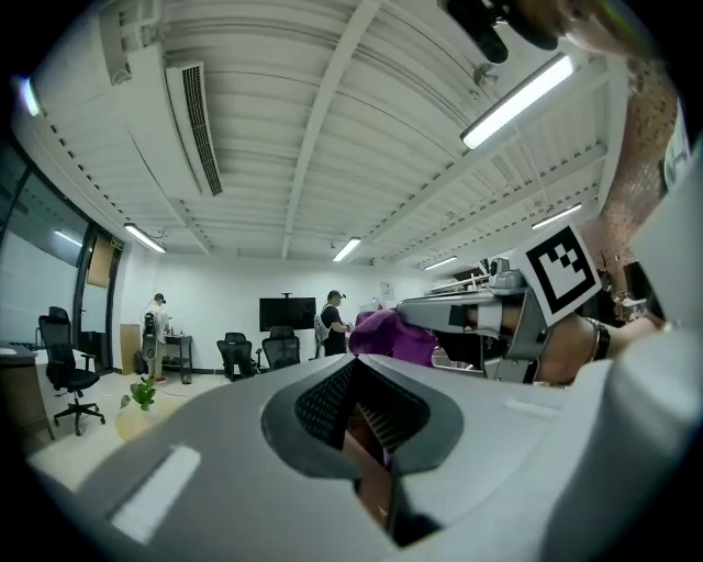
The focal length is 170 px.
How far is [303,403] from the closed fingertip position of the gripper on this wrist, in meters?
0.060

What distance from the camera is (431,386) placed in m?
0.060

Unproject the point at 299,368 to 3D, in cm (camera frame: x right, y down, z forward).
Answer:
(-3.2, 5.9, 8.3)

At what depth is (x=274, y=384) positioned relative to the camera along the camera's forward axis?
6.4 cm

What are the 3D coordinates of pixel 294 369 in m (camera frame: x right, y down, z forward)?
(-0.034, 0.059, 0.081)

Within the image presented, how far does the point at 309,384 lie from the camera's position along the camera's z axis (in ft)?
0.219

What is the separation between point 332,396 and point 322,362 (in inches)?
0.81

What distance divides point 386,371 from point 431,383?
1.01 inches

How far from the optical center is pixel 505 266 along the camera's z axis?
15.4 cm

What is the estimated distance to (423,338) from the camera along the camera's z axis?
178mm

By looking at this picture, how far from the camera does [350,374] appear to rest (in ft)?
0.307

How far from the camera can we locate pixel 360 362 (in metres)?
0.095

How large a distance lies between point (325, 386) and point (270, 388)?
27mm

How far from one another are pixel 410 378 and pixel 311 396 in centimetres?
4.8

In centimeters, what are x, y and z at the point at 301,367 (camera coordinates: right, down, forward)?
(-3.1, 5.9, 8.5)

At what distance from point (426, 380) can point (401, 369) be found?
17mm

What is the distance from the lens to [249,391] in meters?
0.056

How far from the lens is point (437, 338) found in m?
0.180
